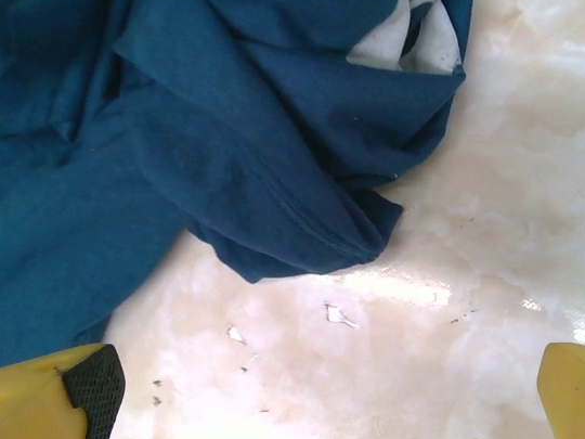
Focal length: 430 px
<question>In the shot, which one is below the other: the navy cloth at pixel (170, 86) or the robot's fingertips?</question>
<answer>The robot's fingertips.</answer>
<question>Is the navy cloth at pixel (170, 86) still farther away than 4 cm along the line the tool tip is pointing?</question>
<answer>Yes.</answer>
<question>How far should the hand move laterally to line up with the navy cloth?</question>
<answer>5.7 cm left.</answer>
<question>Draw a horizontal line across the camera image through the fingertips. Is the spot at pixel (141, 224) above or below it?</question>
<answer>Above.</answer>
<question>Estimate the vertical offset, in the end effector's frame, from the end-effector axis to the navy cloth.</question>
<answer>4.4 cm up.</answer>
